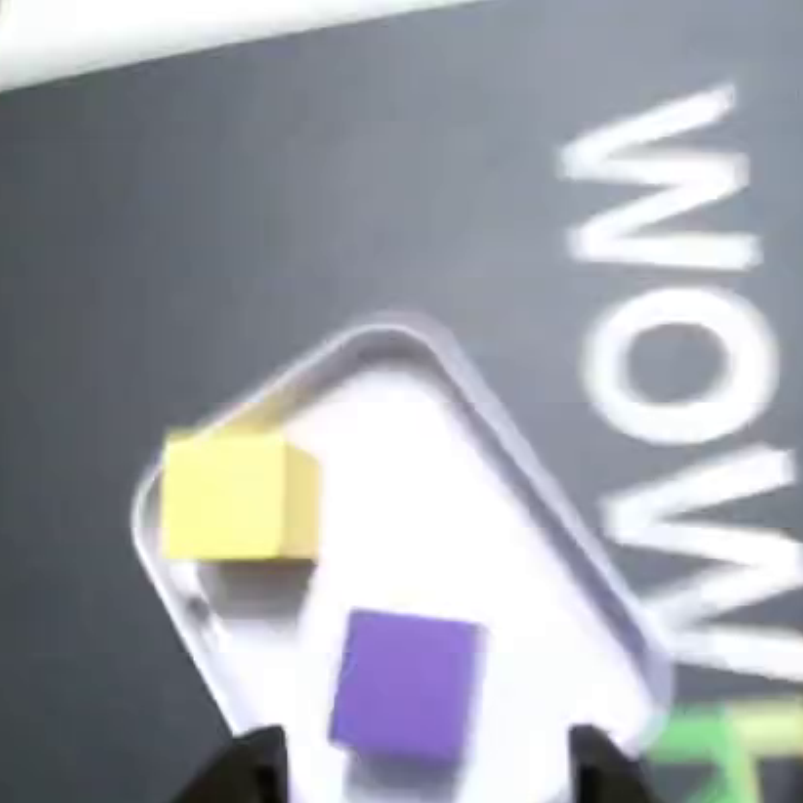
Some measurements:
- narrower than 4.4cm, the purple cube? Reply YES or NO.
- YES
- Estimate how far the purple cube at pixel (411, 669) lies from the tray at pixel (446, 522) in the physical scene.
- roughly 4.1cm
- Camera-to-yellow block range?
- roughly 14.8cm
